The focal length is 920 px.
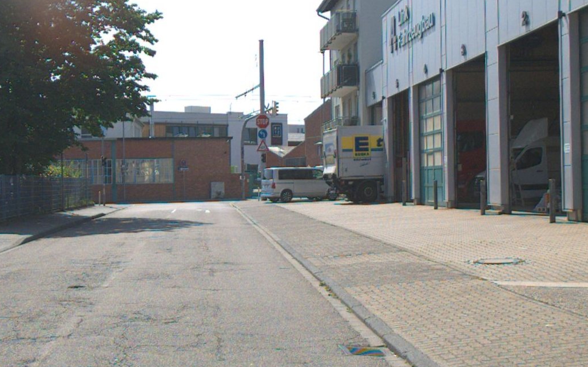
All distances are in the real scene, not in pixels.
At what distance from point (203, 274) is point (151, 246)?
5.85 metres

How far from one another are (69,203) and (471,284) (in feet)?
120

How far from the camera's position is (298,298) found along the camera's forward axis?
12.4 metres

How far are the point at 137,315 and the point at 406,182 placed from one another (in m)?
35.4

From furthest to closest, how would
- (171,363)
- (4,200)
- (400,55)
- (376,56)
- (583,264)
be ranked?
1. (376,56)
2. (400,55)
3. (4,200)
4. (583,264)
5. (171,363)

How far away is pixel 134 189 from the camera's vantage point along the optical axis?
76975mm

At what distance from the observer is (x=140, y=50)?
37.9 m

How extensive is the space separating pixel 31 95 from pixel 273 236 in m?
14.6

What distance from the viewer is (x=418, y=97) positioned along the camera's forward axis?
3904 cm

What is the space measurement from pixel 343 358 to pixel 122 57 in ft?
108

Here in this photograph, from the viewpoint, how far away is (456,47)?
32262 mm

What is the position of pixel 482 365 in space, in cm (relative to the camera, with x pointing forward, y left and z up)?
(756, -150, -139)

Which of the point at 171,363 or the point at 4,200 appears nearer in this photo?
the point at 171,363

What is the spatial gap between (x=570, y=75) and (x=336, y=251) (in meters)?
7.78

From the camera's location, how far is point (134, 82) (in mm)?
38186

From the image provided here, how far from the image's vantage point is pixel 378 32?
1970 inches

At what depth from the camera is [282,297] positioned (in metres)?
12.4

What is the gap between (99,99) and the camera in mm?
34726

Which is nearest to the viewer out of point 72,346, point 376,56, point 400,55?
point 72,346

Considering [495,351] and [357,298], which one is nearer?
[495,351]

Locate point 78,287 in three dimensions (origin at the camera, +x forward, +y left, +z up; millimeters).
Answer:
(13559, 3208, -1471)

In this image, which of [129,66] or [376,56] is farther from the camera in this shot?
[376,56]

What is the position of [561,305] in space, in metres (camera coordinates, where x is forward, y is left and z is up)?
(10.20, -2.87, -1.25)
